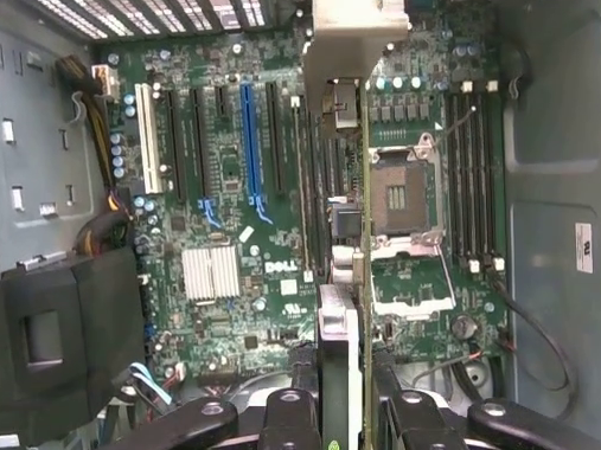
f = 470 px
### Of the gpu @ (340, 335) and the motherboard @ (231, 205), which one is farther from the camera?
A) the gpu
B) the motherboard
B)

### Determine whether the processor socket @ (401, 192) is located at a distance greater than 480mm from the camera.
A) Yes
B) No
B)

### How much distance separates the camera from the spot at pixel (269, 275)?
A) 164mm
B) 254mm
C) 393mm
D) 106mm
C)

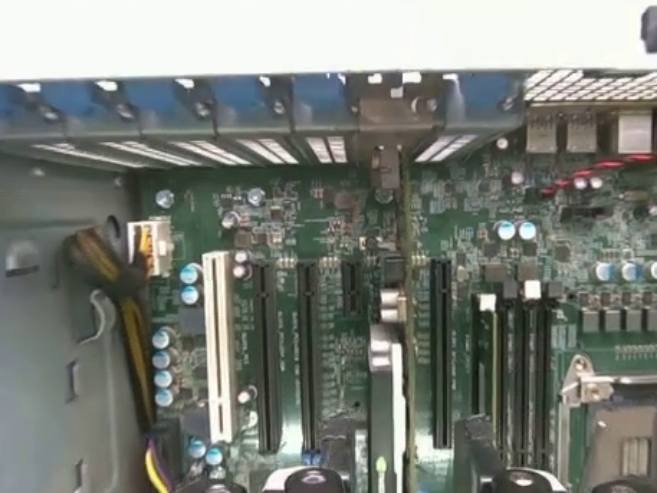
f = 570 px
### Of the blue slot clips @ (259, 101) and the green motherboard @ (633, 220), which one is farther from the camera?
A) the blue slot clips
B) the green motherboard
B)

### Determine whether the gpu @ (388, 446) is located at a distance greater than 430mm from the camera.
A) No
B) Yes
A)

### How much distance separates the camera from the spot at pixel (617, 411)?
A) 128mm
B) 258mm
B)

